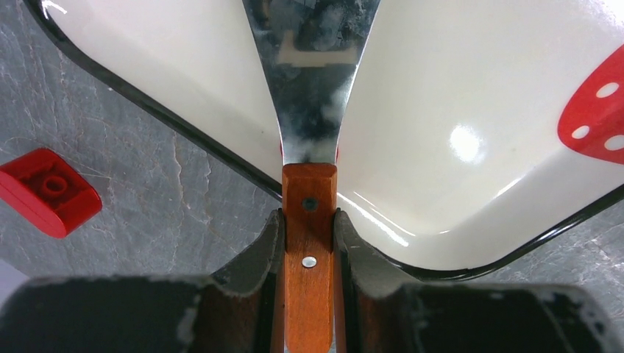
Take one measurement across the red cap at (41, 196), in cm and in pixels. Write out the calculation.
Actual size ≈ 4.7 cm
Edge pixels: (24, 216), (69, 166)
Apparent size = √((69 - 24)² + (216 - 166)²) = 67 px
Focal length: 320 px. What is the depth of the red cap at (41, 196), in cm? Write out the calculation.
Distance from the camera = focal length × actual size / apparent size = 320 × 4.7 / 67 = 22.4 cm
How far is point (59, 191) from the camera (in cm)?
22.8
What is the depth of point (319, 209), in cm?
13.6
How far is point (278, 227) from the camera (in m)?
0.119
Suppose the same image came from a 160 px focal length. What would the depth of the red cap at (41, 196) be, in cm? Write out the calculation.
Distance from the camera = focal length × actual size / apparent size = 160 × 4.7 / 67 = 11.2 cm
